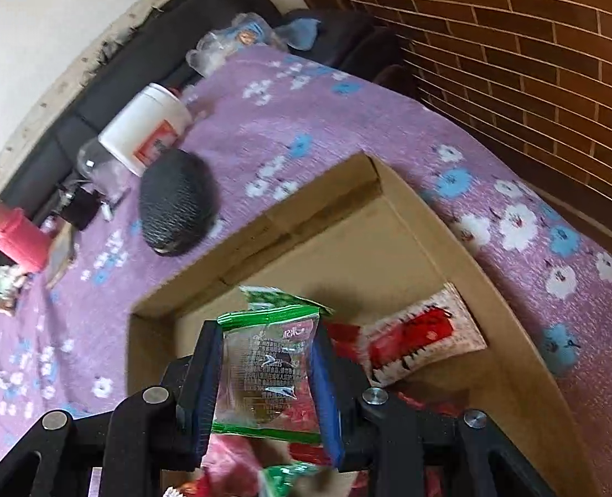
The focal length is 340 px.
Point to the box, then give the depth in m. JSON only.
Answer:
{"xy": [321, 198], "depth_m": 0.212}

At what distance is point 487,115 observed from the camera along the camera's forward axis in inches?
31.97

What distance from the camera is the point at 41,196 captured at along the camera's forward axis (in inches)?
46.46

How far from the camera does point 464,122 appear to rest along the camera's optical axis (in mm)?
939

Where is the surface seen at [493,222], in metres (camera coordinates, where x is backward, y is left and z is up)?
(-0.162, -0.101, 0.013)

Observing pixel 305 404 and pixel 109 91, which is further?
pixel 109 91

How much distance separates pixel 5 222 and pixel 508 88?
3.598 feet

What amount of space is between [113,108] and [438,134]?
137.5cm

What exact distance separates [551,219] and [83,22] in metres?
1.71

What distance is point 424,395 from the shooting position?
149mm

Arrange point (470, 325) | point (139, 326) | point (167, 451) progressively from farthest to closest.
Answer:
1. point (139, 326)
2. point (470, 325)
3. point (167, 451)

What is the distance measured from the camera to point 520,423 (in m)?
0.12

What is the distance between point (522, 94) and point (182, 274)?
2.721 ft

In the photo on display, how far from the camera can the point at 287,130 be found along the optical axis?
301mm

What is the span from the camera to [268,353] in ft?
0.36

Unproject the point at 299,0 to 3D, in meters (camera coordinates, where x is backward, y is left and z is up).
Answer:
(-1.370, -0.012, 1.228)

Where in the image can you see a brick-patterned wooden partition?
(543, 26)

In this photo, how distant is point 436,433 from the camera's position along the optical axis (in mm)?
72

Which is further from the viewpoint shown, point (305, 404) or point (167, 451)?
point (305, 404)
